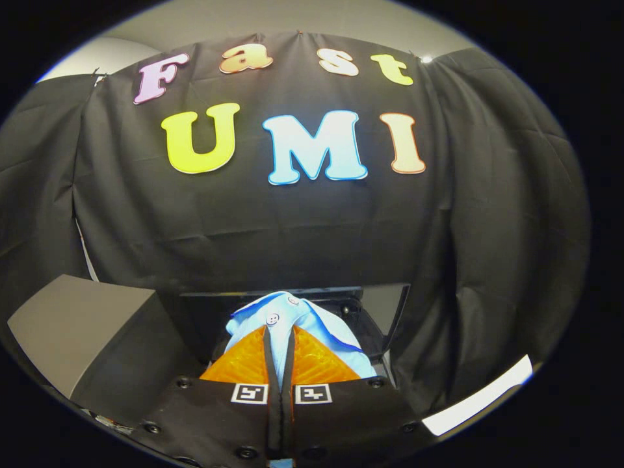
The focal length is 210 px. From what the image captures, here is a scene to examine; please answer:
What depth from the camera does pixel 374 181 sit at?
735 mm

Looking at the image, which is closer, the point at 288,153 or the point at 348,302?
the point at 348,302

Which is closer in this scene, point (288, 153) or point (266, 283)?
point (288, 153)

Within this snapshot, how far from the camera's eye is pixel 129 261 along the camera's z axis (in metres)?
0.635

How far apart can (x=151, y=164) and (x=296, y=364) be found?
876 millimetres

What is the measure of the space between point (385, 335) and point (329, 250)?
0.513 metres

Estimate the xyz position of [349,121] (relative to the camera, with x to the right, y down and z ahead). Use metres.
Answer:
(0.153, -0.473, 0.662)

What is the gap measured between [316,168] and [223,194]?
0.351 meters

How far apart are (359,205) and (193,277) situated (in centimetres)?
74.4

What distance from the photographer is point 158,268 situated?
698mm

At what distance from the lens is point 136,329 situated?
0.181 metres

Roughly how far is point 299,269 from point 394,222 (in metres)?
0.433

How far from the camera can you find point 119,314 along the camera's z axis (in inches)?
6.75

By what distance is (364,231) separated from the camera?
0.788m

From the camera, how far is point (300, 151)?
2.254ft

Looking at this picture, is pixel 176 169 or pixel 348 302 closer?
pixel 348 302

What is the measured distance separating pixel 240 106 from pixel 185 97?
0.828 feet

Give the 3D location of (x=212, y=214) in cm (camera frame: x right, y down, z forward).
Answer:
(-36.7, -8.7, 71.7)

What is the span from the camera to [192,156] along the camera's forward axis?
63.7 cm

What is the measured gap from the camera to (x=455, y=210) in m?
0.691

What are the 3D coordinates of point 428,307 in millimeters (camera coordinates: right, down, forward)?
(617, 422, 899)
